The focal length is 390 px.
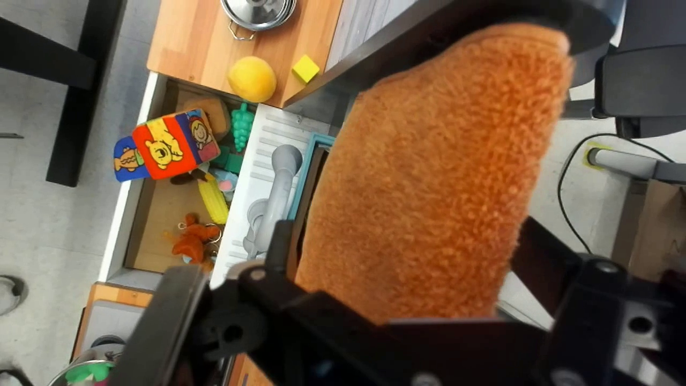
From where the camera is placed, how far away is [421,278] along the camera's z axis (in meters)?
0.13

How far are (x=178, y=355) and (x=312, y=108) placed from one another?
0.39 metres

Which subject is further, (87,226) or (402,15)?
(87,226)

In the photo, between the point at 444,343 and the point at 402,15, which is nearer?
the point at 444,343

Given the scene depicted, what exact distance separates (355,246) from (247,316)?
5.9 centimetres

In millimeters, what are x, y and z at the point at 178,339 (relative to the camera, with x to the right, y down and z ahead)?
(-35, 32, 85)

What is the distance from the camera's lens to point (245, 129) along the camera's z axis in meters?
0.61

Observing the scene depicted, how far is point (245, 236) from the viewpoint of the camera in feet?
1.77

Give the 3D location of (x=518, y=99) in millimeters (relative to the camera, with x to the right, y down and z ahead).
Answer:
(50, -26, 111)

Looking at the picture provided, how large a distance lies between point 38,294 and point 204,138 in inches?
32.05

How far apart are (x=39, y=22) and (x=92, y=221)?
501mm

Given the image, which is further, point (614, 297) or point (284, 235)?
point (284, 235)

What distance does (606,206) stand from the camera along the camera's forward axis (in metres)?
1.29

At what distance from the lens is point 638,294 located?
0.11 m

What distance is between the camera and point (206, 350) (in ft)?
0.36

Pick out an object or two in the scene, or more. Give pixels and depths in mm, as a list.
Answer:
- towel (429,177): 130 mm

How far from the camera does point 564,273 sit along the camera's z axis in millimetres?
125

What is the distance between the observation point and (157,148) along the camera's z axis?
1.698 feet
